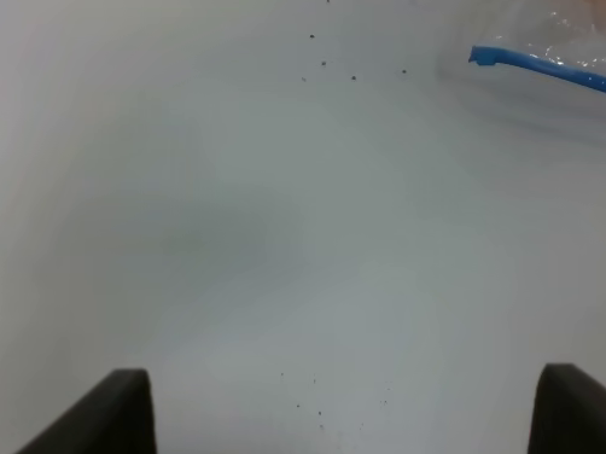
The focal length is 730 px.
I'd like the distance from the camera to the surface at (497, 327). about 38.7 cm
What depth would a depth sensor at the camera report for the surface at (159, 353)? about 37.7 cm
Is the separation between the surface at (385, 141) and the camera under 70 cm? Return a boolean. true
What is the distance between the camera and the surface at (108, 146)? about 44.2 cm
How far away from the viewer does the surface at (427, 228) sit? about 41.7 cm
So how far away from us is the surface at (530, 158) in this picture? about 44.4 cm
